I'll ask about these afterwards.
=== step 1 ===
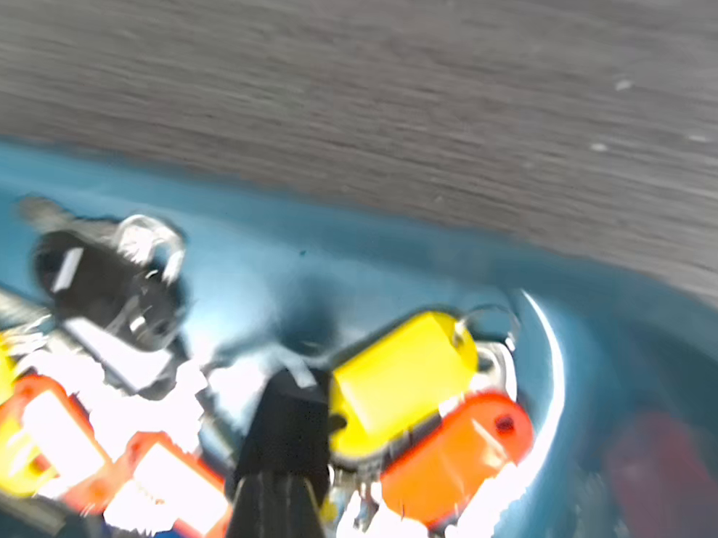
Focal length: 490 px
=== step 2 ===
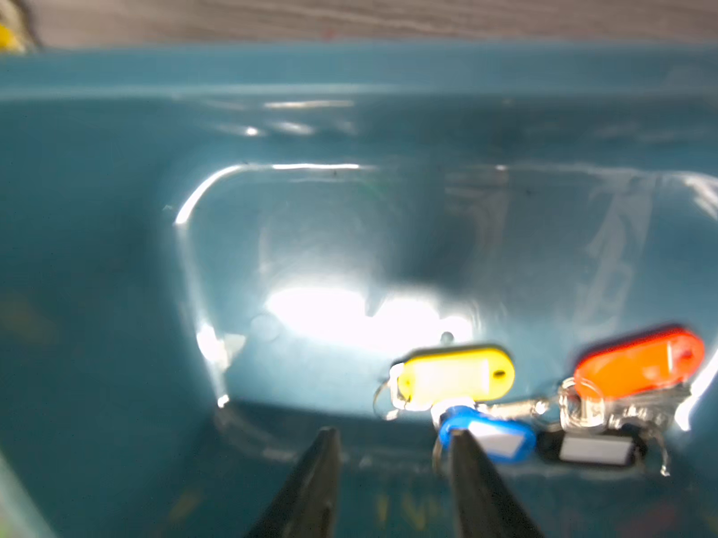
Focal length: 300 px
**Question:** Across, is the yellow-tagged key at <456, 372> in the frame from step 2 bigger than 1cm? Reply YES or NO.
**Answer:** YES

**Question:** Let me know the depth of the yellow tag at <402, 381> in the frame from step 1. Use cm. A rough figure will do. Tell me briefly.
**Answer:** Looks like 13cm.

